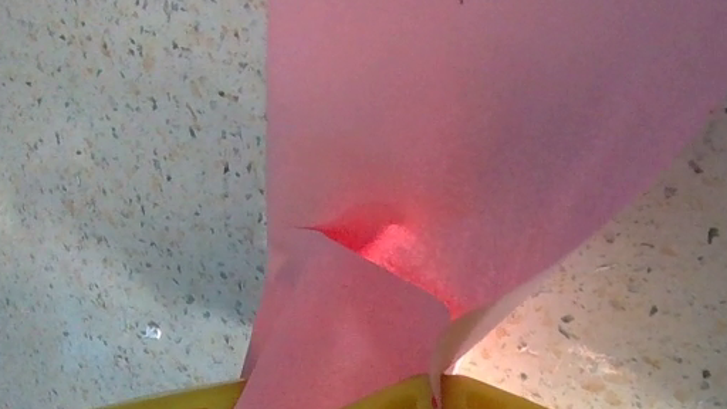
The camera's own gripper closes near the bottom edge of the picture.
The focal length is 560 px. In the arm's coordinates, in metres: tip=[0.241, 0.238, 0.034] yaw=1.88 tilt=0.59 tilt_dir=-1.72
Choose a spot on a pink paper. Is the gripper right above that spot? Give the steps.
Pink paper: pixel (507, 30)
Going straight down, the gripper lands at: (506, 345)
Offset right in the image ≈ 0.001 m
Offset up in the image ≈ 0.062 m
Image right, in the arm's axes = (cos(yaw), sin(yaw)) = (cos(1.88), sin(1.88)) = (-0.304, 0.953)
Image up, in the arm's axes = (-sin(yaw), cos(yaw)) = (-0.953, -0.304)
Move = offset right * image right + offset up * image up = 0.001 * (-0.304, 0.953) + 0.062 * (-0.953, -0.304) = (-0.059, -0.018) m
New position = tip + move = (0.241, 0.238) + (-0.059, -0.018) = (0.182, 0.220) m
Length of the move = sqrt((-0.059)^2 + (-0.018)^2) = 0.062 m
Lined up (within 0.02 m)? 0.062 >= 0.02, so no
